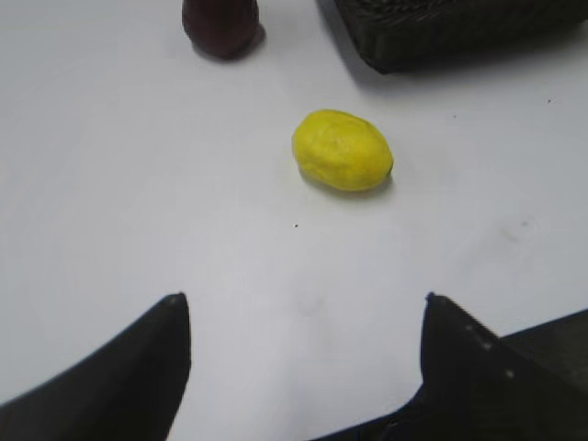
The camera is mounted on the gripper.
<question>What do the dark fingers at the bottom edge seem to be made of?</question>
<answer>Black plastic or rubber</answer>
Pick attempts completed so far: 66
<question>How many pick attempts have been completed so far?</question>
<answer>66 pick attempts have been completed so far.</answer>
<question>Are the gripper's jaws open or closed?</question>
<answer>The gripper's jaws are open.</answer>
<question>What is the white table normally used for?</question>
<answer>Putting things on</answer>
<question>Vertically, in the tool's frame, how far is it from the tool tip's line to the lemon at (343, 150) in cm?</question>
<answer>1.1 up</answer>
